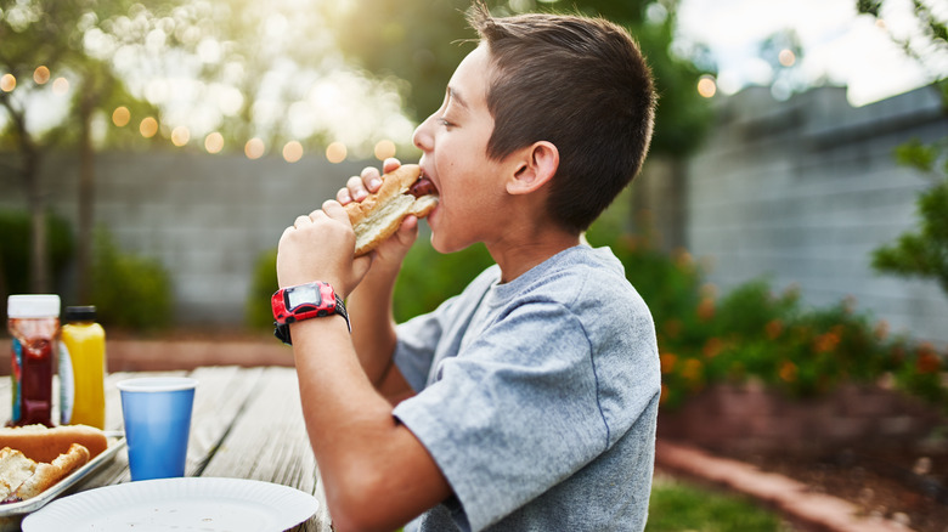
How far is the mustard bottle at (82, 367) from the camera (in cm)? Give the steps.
Edges: (82, 305), (82, 424)
True span ≈ 26.7 cm
Span in pixels = 424 - 305 = 119 px
Focal length ≈ 740 px
Depth = focal length * true span / span in pixels = 740 * 26.7 / 119 = 166.0 cm
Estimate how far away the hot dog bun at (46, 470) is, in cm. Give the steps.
Edges: (12, 496), (87, 448)
True span ≈ 15.7 cm
Span in pixels = sqrt((87 - 12)^2 + (496 - 448)^2) = 89 px
Depth = focal length * true span / span in pixels = 740 * 15.7 / 89 = 130.5 cm
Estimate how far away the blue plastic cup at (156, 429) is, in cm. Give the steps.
Edges: (156, 377), (156, 478)
True span ≈ 20.3 cm
Span in pixels = 478 - 377 = 101 px
Depth = focal length * true span / span in pixels = 740 * 20.3 / 101 = 148.7 cm
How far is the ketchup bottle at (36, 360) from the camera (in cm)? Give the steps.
Edges: (33, 294), (33, 425)
True span ≈ 28.3 cm
Span in pixels = 425 - 294 = 131 px
Depth = focal length * true span / span in pixels = 740 * 28.3 / 131 = 159.9 cm
